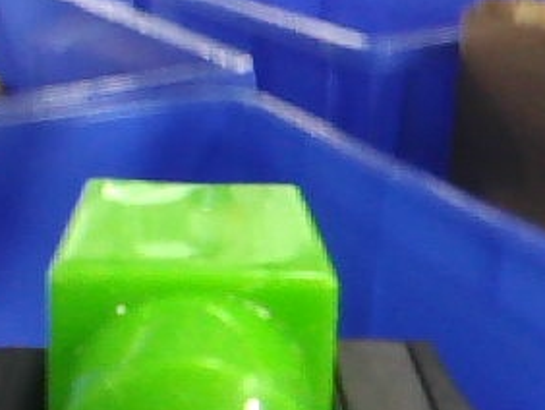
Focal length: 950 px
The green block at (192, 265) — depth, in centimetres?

Depth: 9.9 centimetres.

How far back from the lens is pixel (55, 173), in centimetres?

The camera is 46.3 centimetres from pixel (55, 173).

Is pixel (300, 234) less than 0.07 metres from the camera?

Nope

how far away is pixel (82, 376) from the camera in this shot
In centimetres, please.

It's 9.3 centimetres away.

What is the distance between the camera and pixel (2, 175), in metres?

About 0.447 metres.

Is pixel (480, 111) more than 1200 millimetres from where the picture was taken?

Nope

